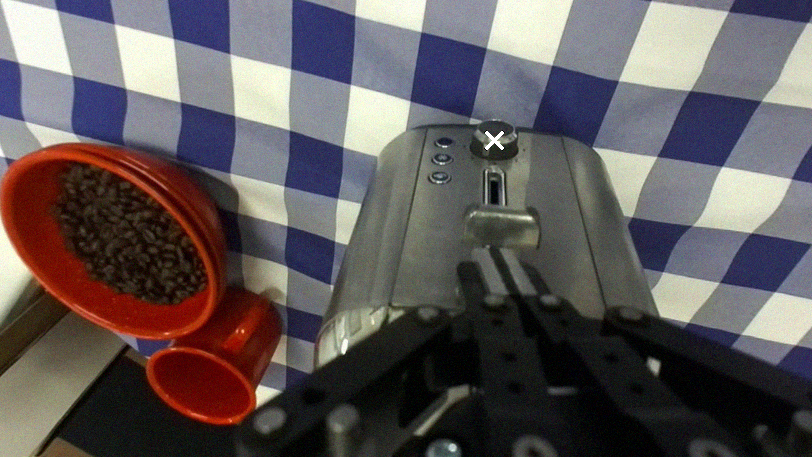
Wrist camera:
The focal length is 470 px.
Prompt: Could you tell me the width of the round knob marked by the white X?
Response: 0.024 metres

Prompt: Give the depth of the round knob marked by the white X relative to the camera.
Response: 0.249 metres

